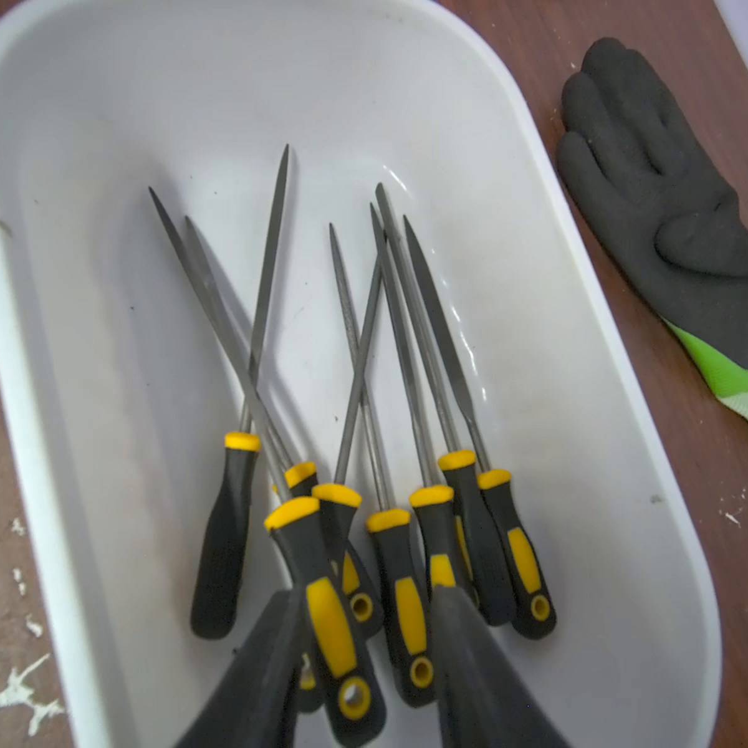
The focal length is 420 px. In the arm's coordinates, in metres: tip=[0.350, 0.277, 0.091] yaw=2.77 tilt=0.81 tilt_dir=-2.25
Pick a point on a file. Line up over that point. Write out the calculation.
File: pixel (326, 570)
Spot straight below the gripper: (316, 589)
Offset right in the image ≈ 0.004 m
Offset up in the image ≈ 0.005 m
Image right, in the arm's axes = (cos(yaw), sin(yaw)) = (cos(2.77), sin(2.77)) = (-0.932, 0.363)
Image up, in the arm's axes = (-sin(yaw), cos(yaw)) = (-0.363, -0.932)
Move = offset right × image right + offset up × image up = 0.004 × (-0.932, 0.363) + 0.005 × (-0.363, -0.932) = (-0.006, -0.003) m
New position = tip + move = (0.350, 0.277) + (-0.006, -0.003) = (0.344, 0.274) m
Length of the move = √((-0.006)² + (-0.003)²) = 0.007 m
Already lined up (within 0.02 m)? 0.007 < 0.02, so yes
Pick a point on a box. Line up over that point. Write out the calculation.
Box: pixel (13, 336)
Spot straight below the gripper: (316, 589)
Offset right in the image ≈ -0.077 m
Offset up in the image ≈ 0.054 m
Image right, in the arm's axes = (cos(yaw), sin(yaw)) = (cos(2.77), sin(2.77)) = (-0.932, 0.363)
Image up, in the arm's axes = (-sin(yaw), cos(yaw)) = (-0.363, -0.932)
Move = offset right × image right + offset up × image up = -0.077 × (-0.932, 0.363) + 0.054 × (-0.363, -0.932) = (0.052, -0.078) m
New position = tip + move = (0.350, 0.277) + (0.052, -0.078) = (0.402, 0.199) m
Length of the move = √(0.052² + (-0.078)²) = 0.094 m
Already lined up (within 0.02 m)? 0.094 ≥ 0.02, so no
